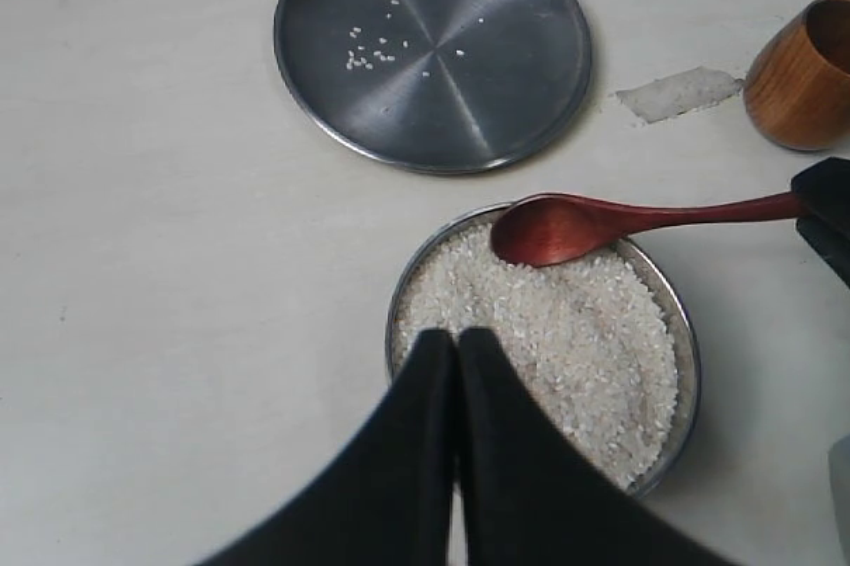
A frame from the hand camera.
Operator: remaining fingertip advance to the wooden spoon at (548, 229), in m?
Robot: 0.203 metres
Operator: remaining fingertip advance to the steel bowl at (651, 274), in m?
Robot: 0.192 metres
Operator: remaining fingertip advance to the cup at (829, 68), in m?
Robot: 0.289 metres
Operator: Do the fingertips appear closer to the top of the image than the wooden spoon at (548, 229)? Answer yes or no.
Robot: no
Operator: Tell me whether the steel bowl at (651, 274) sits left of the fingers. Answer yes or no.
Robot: no
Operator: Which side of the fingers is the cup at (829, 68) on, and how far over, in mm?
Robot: 211 millimetres to the right
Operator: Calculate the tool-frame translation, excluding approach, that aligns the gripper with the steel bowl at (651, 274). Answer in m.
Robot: 0.094 metres to the right, then 0.077 metres down
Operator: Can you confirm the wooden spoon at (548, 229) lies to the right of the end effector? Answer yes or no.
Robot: yes
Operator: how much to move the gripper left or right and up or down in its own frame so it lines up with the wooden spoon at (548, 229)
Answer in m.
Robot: 0.047 metres to the right, then 0.058 metres down
